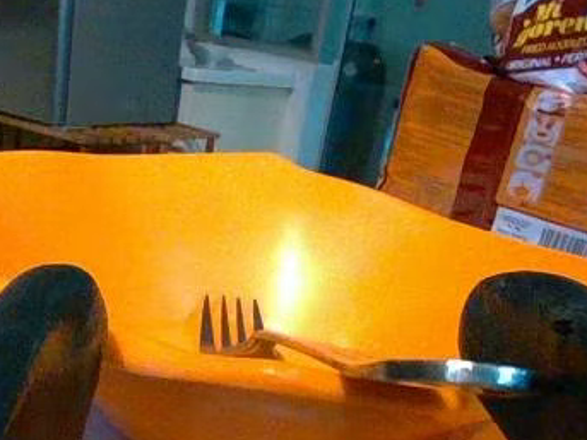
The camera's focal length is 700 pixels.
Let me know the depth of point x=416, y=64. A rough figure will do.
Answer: around 517 millimetres
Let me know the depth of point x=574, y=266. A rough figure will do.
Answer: around 224 millimetres
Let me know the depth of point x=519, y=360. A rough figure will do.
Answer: around 91 millimetres
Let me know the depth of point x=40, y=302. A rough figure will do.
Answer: around 84 millimetres
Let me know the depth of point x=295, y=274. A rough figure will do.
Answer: around 265 millimetres
